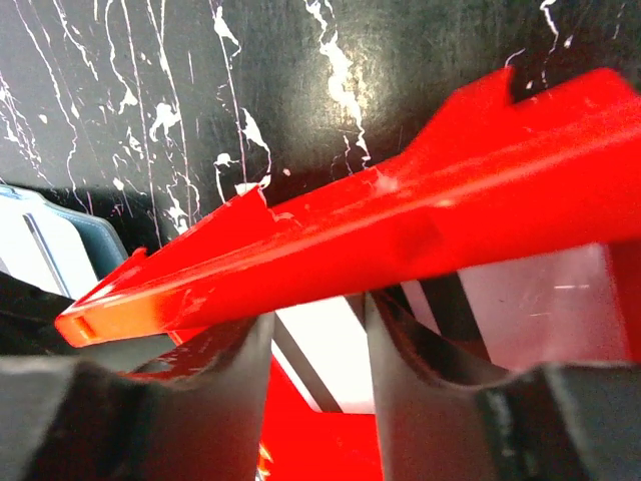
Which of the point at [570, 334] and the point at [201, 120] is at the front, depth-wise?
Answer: When the point at [570, 334] and the point at [201, 120] are compared by distance to the camera, the closer is the point at [570, 334].
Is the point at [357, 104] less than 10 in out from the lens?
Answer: Yep
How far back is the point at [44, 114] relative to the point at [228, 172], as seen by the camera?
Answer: The depth gap between the point at [228, 172] and the farther point at [44, 114] is 1.3 in.
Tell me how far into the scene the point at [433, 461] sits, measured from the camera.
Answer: The distance between the camera and the point at [433, 461] comes out to 2.5 in.
